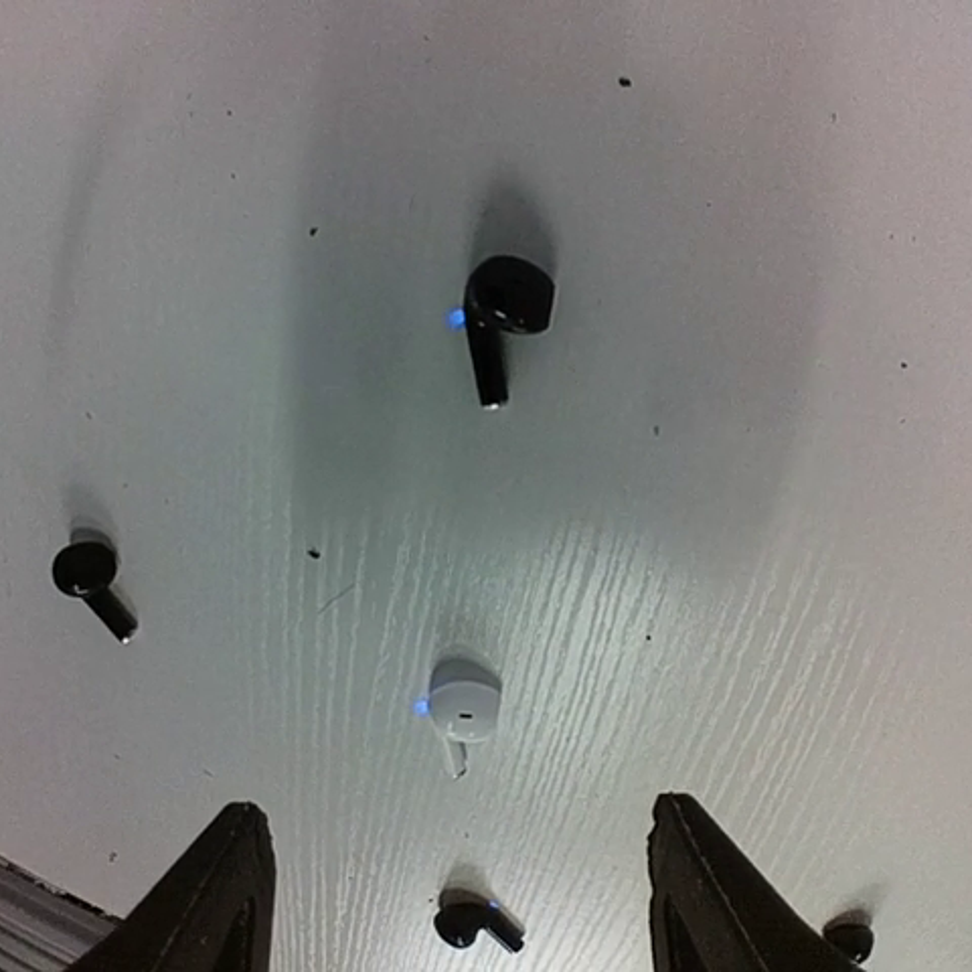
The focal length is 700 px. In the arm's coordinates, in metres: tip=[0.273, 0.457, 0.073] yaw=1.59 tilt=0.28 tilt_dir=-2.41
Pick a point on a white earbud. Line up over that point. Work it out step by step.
White earbud: pixel (462, 689)
Going straight down, the gripper lands at: (514, 629)
Offset right in the picture ≈ -0.011 m
Offset up in the picture ≈ -0.015 m
Picture right, in the arm's axes = (cos(yaw), sin(yaw)) = (cos(1.59), sin(1.59)) = (-0.019, 1.000)
Picture up, in the arm's axes = (-sin(yaw), cos(yaw)) = (-1.000, -0.019)
Move = offset right × picture right + offset up × picture up = -0.011 × (-0.019, 1.000) + (-0.015) × (-1.000, -0.019) = (0.015, -0.011) m
Goal = tip + move = (0.273, 0.457) + (0.015, -0.011) = (0.288, 0.446) m
Length of the move = √(0.015² + (-0.011)²) = 0.019 m
Lined up to begin with (within 0.02 m)? 0.019 < 0.02, so yes
